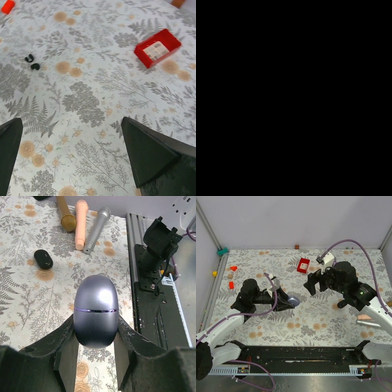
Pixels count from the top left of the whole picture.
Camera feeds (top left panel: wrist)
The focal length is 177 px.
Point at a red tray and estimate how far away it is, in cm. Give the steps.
Position in the image: (157, 47)
Edge pixels: (139, 58), (175, 37)
Apparent size = sqrt((175 - 139)^2 + (58 - 37)^2) = 42 px
Physical size: about 10.7 cm
Distance from the camera = focal length * physical size / apparent size = 177 * 10.7 / 42 = 45.1 cm
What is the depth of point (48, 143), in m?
0.437
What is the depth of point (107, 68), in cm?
48.4
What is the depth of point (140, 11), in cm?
53.1
